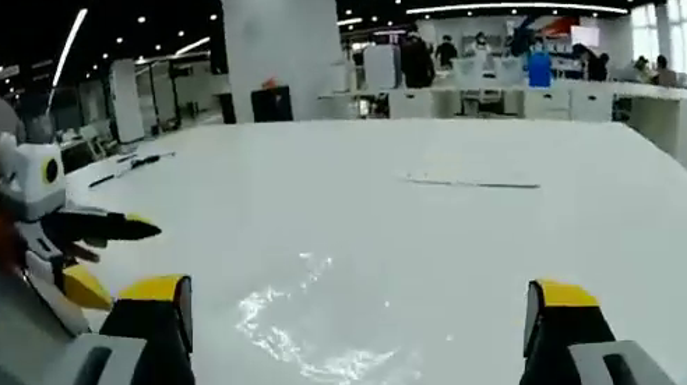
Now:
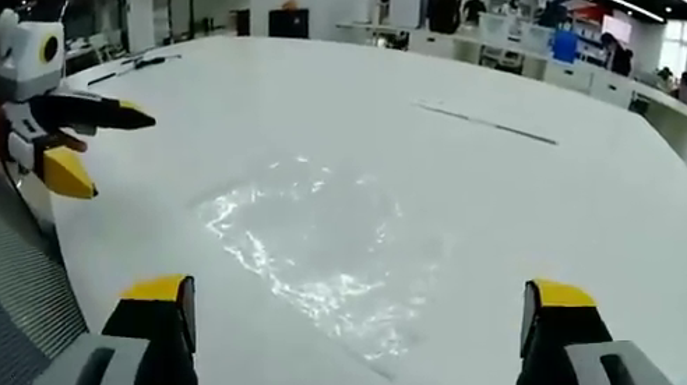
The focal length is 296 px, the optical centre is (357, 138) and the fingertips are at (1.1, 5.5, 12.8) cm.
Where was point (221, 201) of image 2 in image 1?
[246, 304]
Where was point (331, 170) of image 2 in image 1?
[333, 261]
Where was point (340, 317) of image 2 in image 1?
out of view
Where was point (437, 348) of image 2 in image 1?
out of view
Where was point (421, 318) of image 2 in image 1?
[427, 376]
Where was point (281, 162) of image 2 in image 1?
[286, 260]
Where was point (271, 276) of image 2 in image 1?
[299, 362]
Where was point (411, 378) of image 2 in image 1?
out of view
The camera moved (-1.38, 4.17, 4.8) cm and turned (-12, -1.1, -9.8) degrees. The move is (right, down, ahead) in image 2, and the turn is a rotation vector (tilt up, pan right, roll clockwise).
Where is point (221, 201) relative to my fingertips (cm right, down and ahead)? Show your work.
Match in image 1: (246, 304)
Lens distortion: too large to triangulate
Depth by eye ≈ 28.0 cm
Right of the camera ≈ -14.1 cm
Down from the camera ≈ 6.6 cm
From the fingertips = (right, down, depth) - fingertips = (-14.1, 6.6, 28.0) - (1.1, 5.5, 12.8) = (-15.2, 1.1, 15.2) cm
If I closed now, would that point be between the fingertips? no
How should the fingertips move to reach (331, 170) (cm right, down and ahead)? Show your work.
Match in image 1: (333, 261)
Lens distortion: too large to triangulate
Depth by eye ≈ 34.9 cm
Right of the camera = (x - centre x) × depth / focal length = (331 - 357) × 34.9 / 296 = -3.1 cm
Down from the camera = (y - centre y) × depth / focal length = (170 - 138) × 34.9 / 296 = 3.8 cm
From the fingertips = (right, down, depth) - fingertips = (-3.1, 3.8, 34.9) - (1.1, 5.5, 12.8) = (-4.2, -1.7, 22.1) cm
If I closed now, would that point be between the fingertips? no
